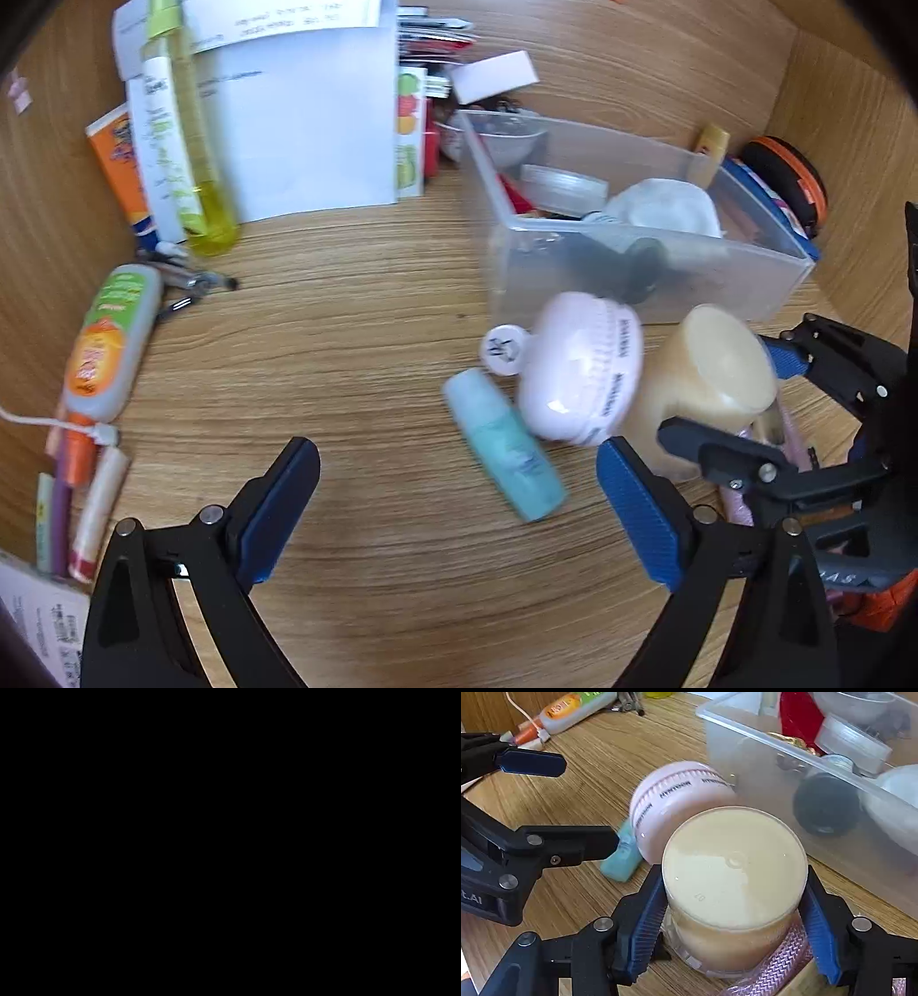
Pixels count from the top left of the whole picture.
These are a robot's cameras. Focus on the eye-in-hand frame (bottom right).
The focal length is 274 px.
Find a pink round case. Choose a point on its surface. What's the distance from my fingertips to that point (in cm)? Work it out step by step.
Where the fingertips would meet: pixel (732, 880), depth ≈ 12.9 cm
Pink round case: pixel (672, 802), depth ≈ 12.4 cm
Forward = object depth - fingertip depth = 12.4 - 12.9 = -0.5 cm
Right of the fingertips ≈ -2.8 cm
Down from the fingertips ≈ -3.8 cm
Straight-line distance = √(forward² + right² + down²) = √((-0.5)² + (-2.8)² + (-3.8)²) = 4.7 cm
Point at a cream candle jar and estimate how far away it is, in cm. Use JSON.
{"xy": [735, 886], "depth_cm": 9.0}
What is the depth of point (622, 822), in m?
0.193
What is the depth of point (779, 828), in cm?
10.8
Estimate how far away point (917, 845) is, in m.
0.108
